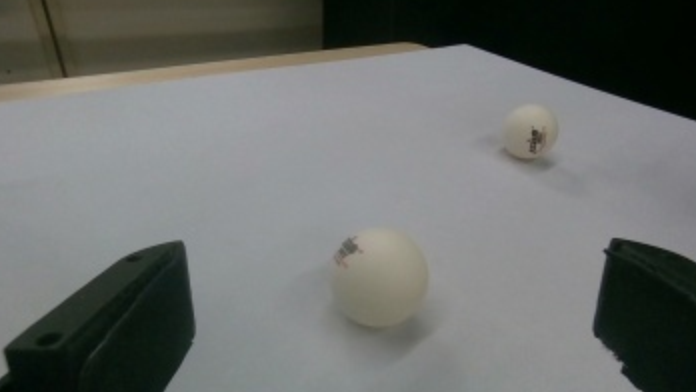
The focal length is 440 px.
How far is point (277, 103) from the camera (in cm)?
36.7
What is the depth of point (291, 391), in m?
0.154
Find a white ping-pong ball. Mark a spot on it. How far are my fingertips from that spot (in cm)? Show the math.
Where the fingertips would meet: pixel (387, 259), depth ≈ 11.4 cm
White ping-pong ball: pixel (381, 275), depth ≈ 16.0 cm
Forward = object depth − fingertip depth = 16.0 − 11.4 = 4.6 cm
Right of the fingertips ≈ 0.2 cm
Down from the fingertips ≈ 0.9 cm
Total distance = √(forward² + right² + down²) = √(4.6² + 0.2² + 0.9²) = 4.7 cm
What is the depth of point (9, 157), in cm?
25.6
